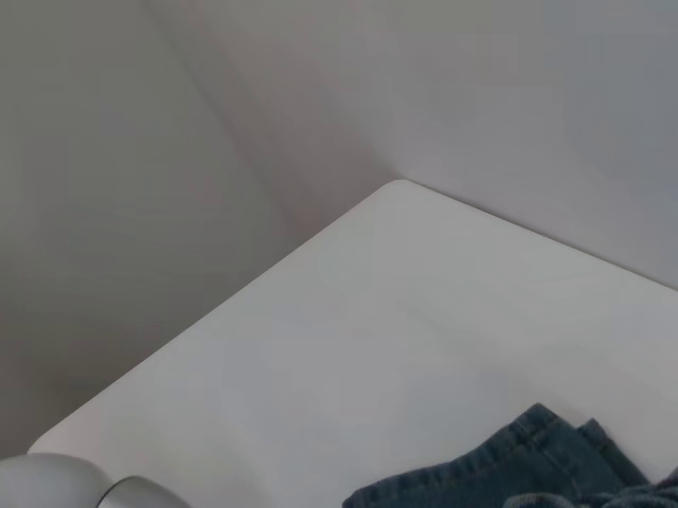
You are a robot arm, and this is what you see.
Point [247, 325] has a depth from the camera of 77.8 centimetres.
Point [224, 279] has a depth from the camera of 182.9 centimetres.
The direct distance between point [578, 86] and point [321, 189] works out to 87.7 centimetres.
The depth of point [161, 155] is 159.4 centimetres.
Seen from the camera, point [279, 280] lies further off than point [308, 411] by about 20.9 centimetres.
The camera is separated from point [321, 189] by 130.7 centimetres.
